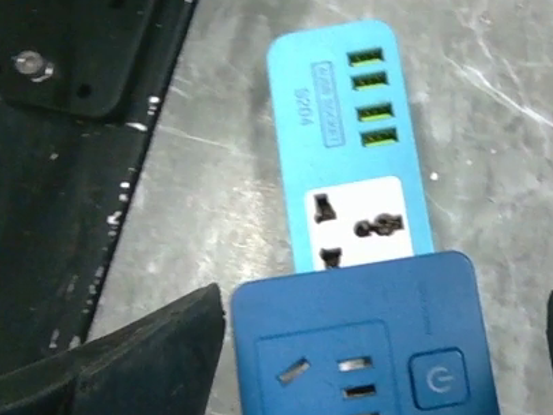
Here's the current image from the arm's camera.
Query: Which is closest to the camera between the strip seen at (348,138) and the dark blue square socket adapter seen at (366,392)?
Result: the dark blue square socket adapter
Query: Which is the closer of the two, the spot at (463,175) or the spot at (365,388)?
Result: the spot at (365,388)
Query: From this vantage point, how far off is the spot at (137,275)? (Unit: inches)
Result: 10.0 in
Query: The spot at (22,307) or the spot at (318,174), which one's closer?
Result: the spot at (318,174)
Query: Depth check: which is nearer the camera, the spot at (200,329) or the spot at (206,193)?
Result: the spot at (200,329)
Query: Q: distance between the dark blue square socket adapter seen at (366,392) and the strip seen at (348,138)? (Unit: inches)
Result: 4.0 in
